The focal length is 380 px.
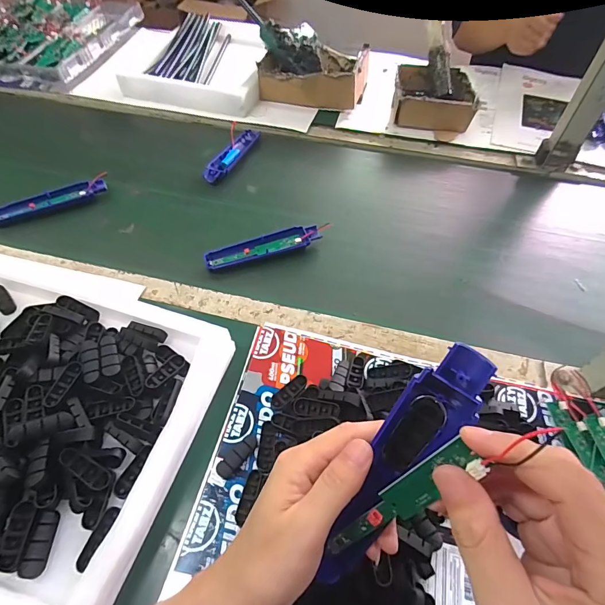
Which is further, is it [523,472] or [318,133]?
[318,133]

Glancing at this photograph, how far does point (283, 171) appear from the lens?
0.70 metres

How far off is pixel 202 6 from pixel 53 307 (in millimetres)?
2440

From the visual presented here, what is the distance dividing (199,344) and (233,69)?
78.4 cm

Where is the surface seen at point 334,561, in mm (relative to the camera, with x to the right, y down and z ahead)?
(21, 170, 249)

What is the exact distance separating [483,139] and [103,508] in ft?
2.78

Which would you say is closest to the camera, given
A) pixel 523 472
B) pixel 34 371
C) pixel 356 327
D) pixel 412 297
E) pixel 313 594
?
pixel 523 472

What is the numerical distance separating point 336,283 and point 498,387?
0.826 feet

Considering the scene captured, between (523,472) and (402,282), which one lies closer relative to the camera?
(523,472)

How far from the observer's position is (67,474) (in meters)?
0.33

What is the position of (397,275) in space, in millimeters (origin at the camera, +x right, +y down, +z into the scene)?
(137, -39, 547)

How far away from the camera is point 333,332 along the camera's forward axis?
478 mm

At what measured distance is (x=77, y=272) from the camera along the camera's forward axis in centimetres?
51.7

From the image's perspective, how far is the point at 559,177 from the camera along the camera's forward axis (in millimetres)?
705

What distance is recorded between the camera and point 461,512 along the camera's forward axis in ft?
0.56

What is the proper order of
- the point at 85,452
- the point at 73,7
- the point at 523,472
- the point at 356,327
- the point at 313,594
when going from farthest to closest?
the point at 73,7 → the point at 356,327 → the point at 85,452 → the point at 313,594 → the point at 523,472

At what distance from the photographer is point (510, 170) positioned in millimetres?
714

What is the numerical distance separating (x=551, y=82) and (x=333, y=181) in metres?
0.66

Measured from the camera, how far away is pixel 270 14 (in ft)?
7.23

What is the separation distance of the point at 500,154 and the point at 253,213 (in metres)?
0.49

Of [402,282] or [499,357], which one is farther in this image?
[402,282]

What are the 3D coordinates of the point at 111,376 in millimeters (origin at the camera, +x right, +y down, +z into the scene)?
(-193, 74, 383)

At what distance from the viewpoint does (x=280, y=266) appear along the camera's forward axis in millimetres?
568
